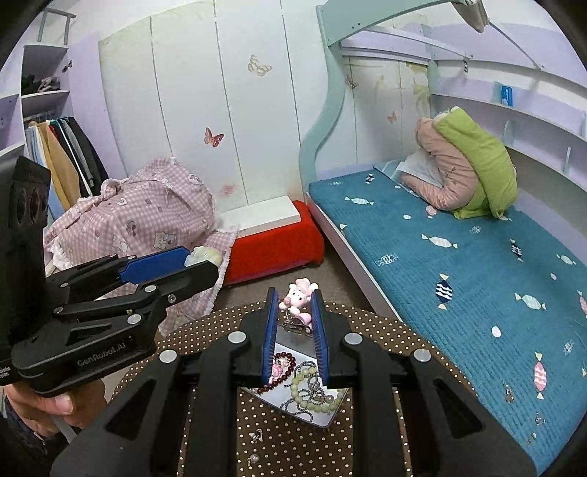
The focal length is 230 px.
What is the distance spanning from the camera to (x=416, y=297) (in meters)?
0.646

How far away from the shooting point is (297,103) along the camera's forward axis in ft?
3.949

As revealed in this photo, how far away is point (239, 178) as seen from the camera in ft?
4.526

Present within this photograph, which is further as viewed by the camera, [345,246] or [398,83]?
[398,83]

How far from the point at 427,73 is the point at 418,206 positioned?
1.185 m

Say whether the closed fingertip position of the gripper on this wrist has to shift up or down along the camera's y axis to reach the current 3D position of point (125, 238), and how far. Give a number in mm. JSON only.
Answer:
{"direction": "up", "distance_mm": 38}

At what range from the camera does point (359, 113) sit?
4.274 feet

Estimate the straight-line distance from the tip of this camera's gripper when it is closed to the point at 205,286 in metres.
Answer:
0.058

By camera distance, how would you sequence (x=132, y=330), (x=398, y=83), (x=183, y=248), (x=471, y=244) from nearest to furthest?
(x=132, y=330) < (x=183, y=248) < (x=471, y=244) < (x=398, y=83)

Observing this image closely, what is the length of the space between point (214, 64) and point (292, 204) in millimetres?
1001

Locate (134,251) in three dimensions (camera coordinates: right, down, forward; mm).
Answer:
(-547, 43, 641)

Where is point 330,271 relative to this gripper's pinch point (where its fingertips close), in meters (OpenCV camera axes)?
(0.235, 0.166, 1.279)

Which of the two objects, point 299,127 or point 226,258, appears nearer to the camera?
point 226,258

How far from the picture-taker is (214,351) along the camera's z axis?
65 millimetres

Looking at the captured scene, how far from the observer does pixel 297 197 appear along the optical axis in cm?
154.8

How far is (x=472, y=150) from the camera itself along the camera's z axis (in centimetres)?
79.5

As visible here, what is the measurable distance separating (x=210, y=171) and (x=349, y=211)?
2.836 feet

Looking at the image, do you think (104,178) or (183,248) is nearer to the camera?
(183,248)

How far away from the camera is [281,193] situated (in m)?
1.507

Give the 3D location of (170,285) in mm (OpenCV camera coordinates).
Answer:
(-69, 26, 113)

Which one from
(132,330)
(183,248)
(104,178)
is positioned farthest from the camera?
(104,178)

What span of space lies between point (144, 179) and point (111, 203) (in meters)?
0.238

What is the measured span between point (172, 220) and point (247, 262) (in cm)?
52.0

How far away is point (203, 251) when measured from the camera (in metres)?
0.160

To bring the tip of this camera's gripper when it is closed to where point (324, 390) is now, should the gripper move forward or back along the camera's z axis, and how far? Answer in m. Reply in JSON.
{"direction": "forward", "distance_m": 0.110}

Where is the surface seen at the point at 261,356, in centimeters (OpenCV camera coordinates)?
(-1.1, 3.9, 6.7)

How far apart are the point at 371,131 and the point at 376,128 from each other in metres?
0.047
